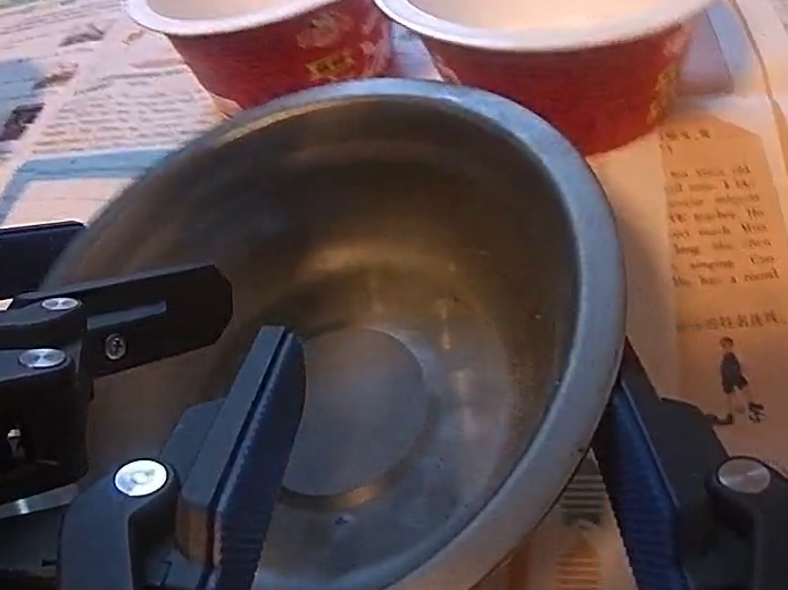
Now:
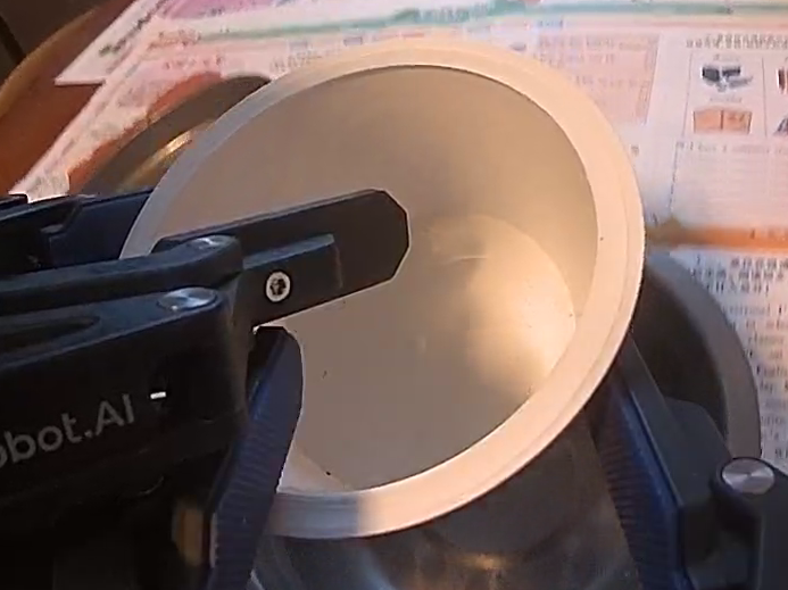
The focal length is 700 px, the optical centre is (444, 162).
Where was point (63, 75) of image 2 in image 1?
out of view
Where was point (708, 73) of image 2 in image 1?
out of view
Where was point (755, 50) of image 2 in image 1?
out of view
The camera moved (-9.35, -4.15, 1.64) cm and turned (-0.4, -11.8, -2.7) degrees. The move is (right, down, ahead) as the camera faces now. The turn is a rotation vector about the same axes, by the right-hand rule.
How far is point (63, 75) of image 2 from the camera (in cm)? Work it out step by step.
Match in image 1: out of view, so can't triangulate
Depth by eye ≈ 53.3 cm
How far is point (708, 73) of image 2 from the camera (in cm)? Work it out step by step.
Match in image 1: out of view, so can't triangulate
Depth by eye ≈ 29.8 cm
